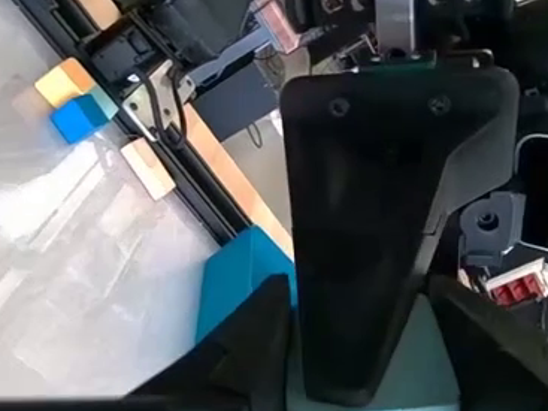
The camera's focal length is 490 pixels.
distance camera to the spot at x=173, y=295: 45.7 centimeters
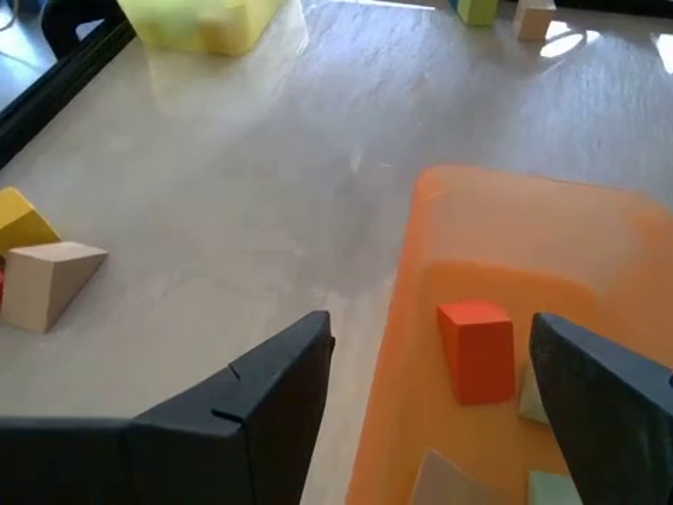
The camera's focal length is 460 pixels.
distance camera to the red block at x=474, y=352: 21.8 centimeters
